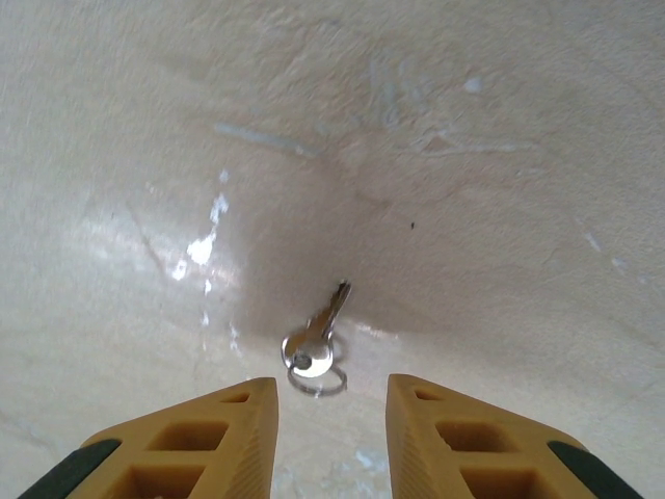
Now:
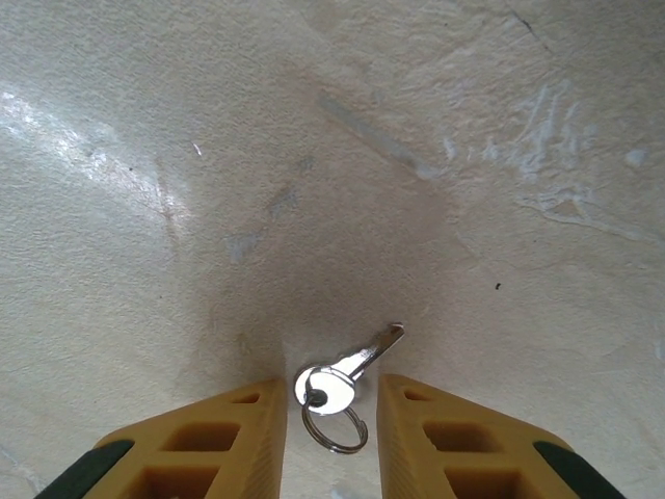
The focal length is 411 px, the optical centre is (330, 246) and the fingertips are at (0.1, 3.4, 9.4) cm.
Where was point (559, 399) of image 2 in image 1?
[523, 315]
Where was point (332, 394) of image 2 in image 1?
[314, 356]
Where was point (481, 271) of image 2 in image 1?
[393, 216]
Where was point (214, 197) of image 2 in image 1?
[171, 218]
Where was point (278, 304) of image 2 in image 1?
[245, 288]
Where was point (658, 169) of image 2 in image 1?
[498, 88]
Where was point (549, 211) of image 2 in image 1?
[424, 151]
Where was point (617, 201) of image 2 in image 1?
[478, 124]
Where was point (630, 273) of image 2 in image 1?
[525, 181]
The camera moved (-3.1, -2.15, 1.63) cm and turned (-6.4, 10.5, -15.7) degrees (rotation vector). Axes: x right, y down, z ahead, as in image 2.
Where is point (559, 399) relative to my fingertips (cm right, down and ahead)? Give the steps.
Same point in image 1: (523, 315)
Lens distortion: small
Corrected for the turn = (523, 315) rotated by (6.4, -10.5, 15.7) degrees = (418, 302)
Parallax in x = 418 - 559 = -141 px
Pixels from centre = 418 - 330 = 88 px
Depth = (focal length · move right - pixels from centre · move ahead) / parallax = (411 · (-3.1) - 88 · 1.63) / (-141) = (-1274.1 - 143.44) / (-141) = -1417.54 / (-141) = 10.1 cm
Right of the camera ≈ 5.8 cm
Down from the camera ≈ 3.8 cm
Offset = (right, down, depth) - fingertips = (5.8, 3.8, 10.1) - (0.1, 3.4, 9.4) = (5.7, 0.4, 0.7) cm
Would the fingertips close on that exact spot? no
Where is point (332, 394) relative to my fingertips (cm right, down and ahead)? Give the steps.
Same point in image 1: (314, 356)
Lens distortion: small
Corrected for the turn = (314, 356) rotated by (6.4, -10.5, 15.7) degrees = (216, 292)
Parallax in x = 216 - 332 = -116 px
Pixels from centre = 216 - 330 = -114 px
Depth = (focal length · move right - pixels from centre · move ahead) / parallax = (411 · (-3.1) - (-114) · 1.63) / (-116) = (-1274.1 - (-185.82)) / (-116) = -1088.28 / (-116) = 9.4 cm
Right of the camera = (x - centre x) · depth / focal length = (332 - 330) · 9.4 / 411 = 0.0 cm
Down from the camera = (y - centre y) · depth / focal length = (394 - 246) · 9.4 / 411 = 3.4 cm
Offset = (right, down, depth) - fingertips = (0.0, 3.4, 9.4) - (0.1, 3.4, 9.4) = (-0.1, 0.0, 0.0) cm
Would the fingertips close on that exact spot? yes
